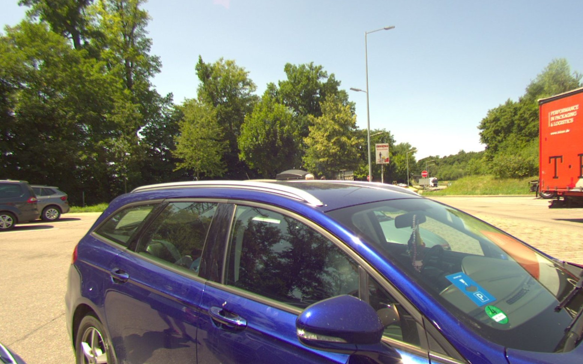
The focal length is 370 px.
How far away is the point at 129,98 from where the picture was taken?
32628mm

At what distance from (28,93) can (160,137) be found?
1386 cm

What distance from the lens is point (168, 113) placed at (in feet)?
132

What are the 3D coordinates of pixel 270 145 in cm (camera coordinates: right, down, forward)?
(-184, -324, 3467)

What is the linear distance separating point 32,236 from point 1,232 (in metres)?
2.09

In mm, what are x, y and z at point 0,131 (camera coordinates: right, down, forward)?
(-20387, -3482, 27503)

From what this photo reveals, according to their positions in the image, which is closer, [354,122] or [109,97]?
[354,122]

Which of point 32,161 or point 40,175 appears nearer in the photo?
point 32,161

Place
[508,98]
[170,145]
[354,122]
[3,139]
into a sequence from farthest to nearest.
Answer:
1. [508,98]
2. [170,145]
3. [3,139]
4. [354,122]

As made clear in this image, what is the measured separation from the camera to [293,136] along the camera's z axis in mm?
35769

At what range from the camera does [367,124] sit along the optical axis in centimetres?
2680

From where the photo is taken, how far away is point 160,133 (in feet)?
134

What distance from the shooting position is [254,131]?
3511 cm

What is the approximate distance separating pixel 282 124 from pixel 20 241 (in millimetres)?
26708

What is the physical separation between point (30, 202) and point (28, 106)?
12987 mm

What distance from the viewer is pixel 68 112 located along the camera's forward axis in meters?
26.3

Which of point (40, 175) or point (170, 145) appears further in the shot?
point (170, 145)

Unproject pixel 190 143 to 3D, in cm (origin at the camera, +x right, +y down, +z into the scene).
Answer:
(-874, -327, 3312)

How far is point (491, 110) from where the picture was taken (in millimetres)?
48890

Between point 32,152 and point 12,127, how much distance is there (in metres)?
1.75

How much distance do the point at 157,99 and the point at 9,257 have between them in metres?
38.2

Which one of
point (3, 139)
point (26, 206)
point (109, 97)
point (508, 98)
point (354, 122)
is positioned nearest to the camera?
point (26, 206)

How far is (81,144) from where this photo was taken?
2602 centimetres
